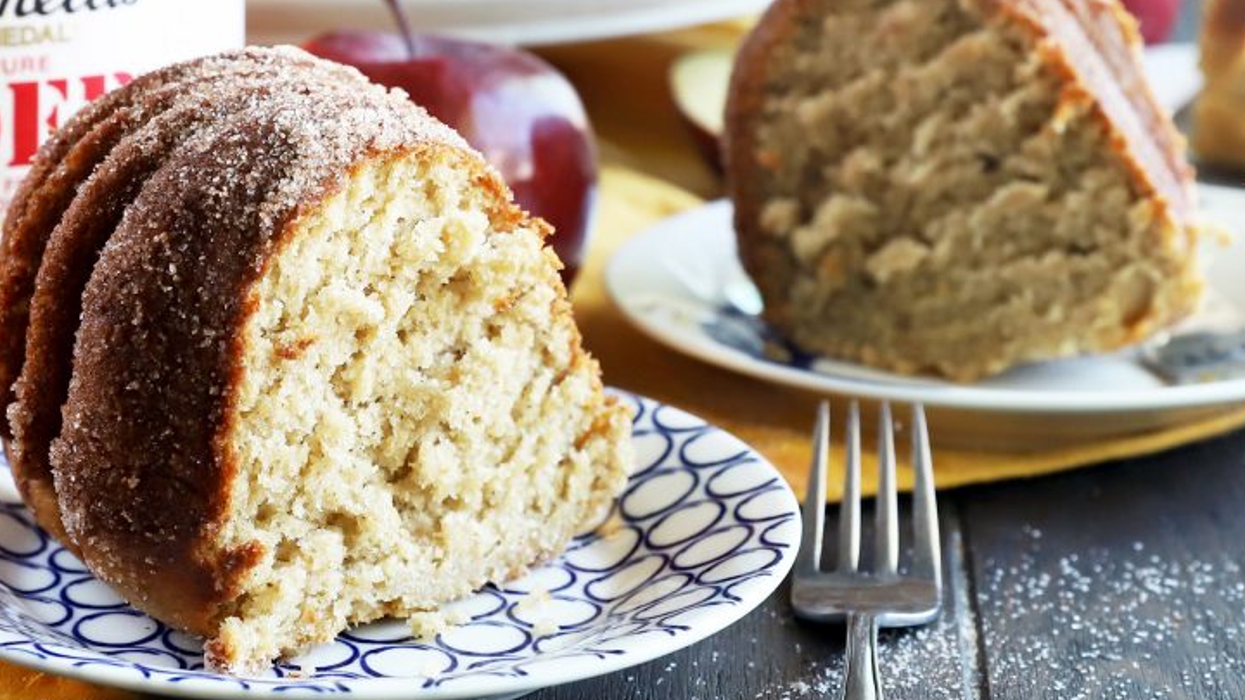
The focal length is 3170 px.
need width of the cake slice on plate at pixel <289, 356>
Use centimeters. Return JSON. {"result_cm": 9.0}
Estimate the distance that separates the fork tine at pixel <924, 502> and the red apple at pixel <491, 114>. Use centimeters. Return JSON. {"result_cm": 16.3}
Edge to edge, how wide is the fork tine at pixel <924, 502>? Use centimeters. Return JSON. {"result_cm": 0.4}
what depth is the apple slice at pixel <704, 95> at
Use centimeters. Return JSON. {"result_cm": 80.6}
